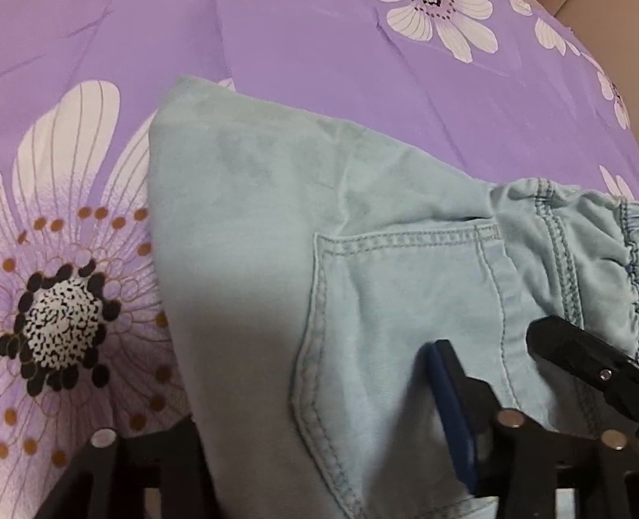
1. In this picture, how far from the camera is pixel (429, 395)? Reply in plain English.
It's roughly 10.5 cm from the lens.
2. What's the camera depth reading for pixel (69, 116)? Reply in plain English.
About 13.4 cm from the camera.
3. Depth comparison between pixel (114, 255) and pixel (492, 118): which is farther? Reply in plain English.
Pixel (492, 118), by depth.
4. whats closer to the camera pixel (577, 444) or pixel (626, 262)
Reply in plain English.
Pixel (577, 444) is nearer.
5. I need to know: is pixel (98, 224) over 24 cm from the camera?
no
6. If I drew a straight line from pixel (429, 395) to pixel (69, 116), how long would it be? Reply in plain English.
19.6 cm
